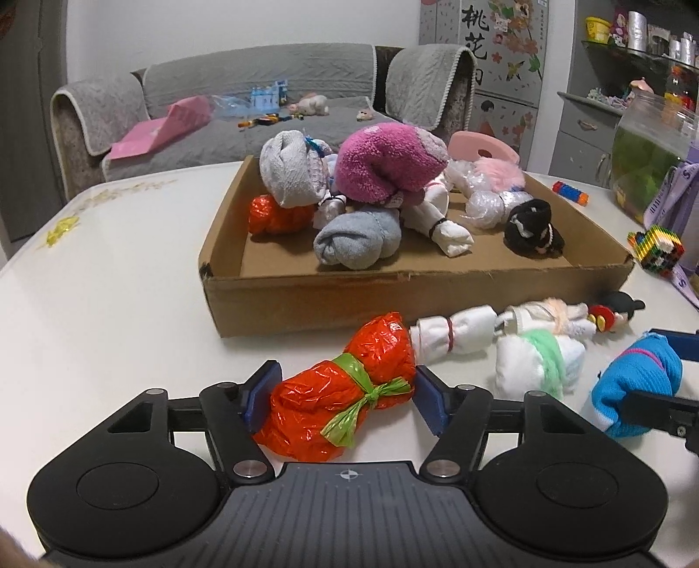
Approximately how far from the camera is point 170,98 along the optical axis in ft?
3.857

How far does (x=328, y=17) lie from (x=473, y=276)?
5.653 ft

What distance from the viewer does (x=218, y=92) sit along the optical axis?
122.1cm

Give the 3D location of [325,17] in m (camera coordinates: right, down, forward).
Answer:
(-0.114, -1.398, 1.179)

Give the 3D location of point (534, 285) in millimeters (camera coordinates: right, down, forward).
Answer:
(117, -9, 183)

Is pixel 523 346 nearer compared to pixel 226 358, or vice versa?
pixel 523 346

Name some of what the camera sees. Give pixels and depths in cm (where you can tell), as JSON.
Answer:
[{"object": "brown cardboard tray", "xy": [393, 291], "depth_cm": 16.9}, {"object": "glass jar", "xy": [647, 162]}, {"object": "pink fuzzy roll", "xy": [389, 162], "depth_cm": 21.1}, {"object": "colourful bead cube", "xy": [658, 249]}]

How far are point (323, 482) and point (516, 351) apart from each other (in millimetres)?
127

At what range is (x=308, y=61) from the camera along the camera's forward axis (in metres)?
1.230

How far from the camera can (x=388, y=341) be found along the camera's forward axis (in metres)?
0.142

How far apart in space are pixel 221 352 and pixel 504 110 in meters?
1.539

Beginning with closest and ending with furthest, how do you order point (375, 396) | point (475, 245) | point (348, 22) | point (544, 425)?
point (544, 425), point (375, 396), point (475, 245), point (348, 22)

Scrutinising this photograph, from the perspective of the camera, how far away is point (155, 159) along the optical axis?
2.984 feet

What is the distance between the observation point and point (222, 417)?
8.1cm

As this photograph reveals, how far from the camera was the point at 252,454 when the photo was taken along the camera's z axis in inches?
2.53

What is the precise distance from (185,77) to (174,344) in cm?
159.5

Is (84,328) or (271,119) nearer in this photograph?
(84,328)

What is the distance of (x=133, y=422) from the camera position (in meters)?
0.073
